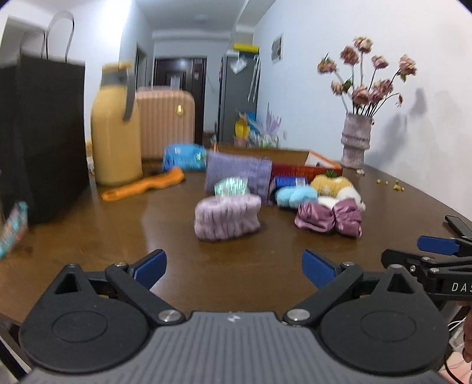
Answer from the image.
If the image is cropped to the columns between its right edge and the purple pouch's center, is the satin bow's center inside the crop?
=> yes
Which side of the image, right or left, is nearer to the satin bow?
=> right
